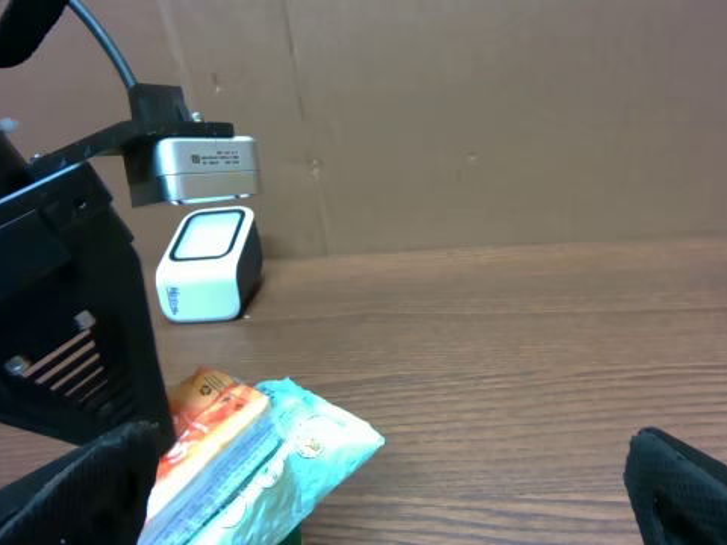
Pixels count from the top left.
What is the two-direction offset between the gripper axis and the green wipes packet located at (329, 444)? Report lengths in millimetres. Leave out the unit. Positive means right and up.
(-27, -76)

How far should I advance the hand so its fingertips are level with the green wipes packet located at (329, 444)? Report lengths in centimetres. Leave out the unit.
8.1

